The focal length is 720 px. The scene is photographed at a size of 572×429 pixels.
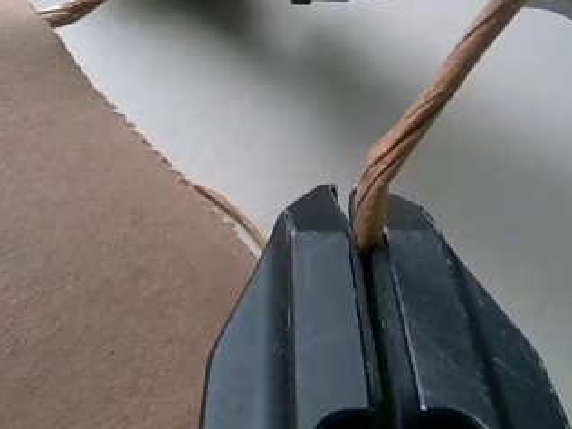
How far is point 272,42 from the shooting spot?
0.311m

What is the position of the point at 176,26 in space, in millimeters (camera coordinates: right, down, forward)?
(-46, -79, 294)

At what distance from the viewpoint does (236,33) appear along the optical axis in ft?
1.003

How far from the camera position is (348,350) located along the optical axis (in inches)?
2.54

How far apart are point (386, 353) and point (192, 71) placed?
9.10 inches

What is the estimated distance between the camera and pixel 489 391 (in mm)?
63

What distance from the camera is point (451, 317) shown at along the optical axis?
6.9 cm

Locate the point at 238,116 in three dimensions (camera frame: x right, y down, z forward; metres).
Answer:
(-0.019, -0.038, 0.278)

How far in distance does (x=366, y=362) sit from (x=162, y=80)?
0.224 metres

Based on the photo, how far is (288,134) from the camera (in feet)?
0.932

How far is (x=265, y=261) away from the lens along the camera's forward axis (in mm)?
75

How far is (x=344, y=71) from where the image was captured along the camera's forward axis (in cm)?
32.1

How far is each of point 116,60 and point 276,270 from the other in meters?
0.215

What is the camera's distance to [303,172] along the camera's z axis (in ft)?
0.905

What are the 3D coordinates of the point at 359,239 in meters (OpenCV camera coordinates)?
(0.008, 0.003, 0.077)
